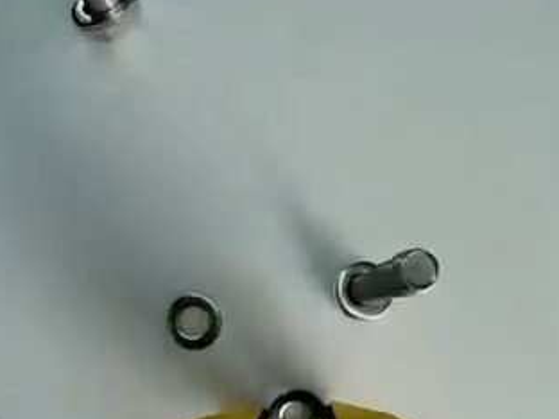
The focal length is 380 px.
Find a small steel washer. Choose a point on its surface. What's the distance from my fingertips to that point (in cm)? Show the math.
Where the fingertips would meet: pixel (311, 395), depth ≈ 12.8 cm
Small steel washer: pixel (196, 342), depth ≈ 12.4 cm
Ahead = object depth − fingertip depth = 12.4 − 12.8 = -0.4 cm
Right of the fingertips ≈ -4.0 cm
Down from the fingertips ≈ -2.1 cm
Distance = √(ahead² + right² + down²) = √((-0.4)² + (-4.0)² + (-2.1)²) = 4.5 cm
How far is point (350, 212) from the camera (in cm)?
13.4
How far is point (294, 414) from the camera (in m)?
0.117
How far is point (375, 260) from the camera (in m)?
0.131
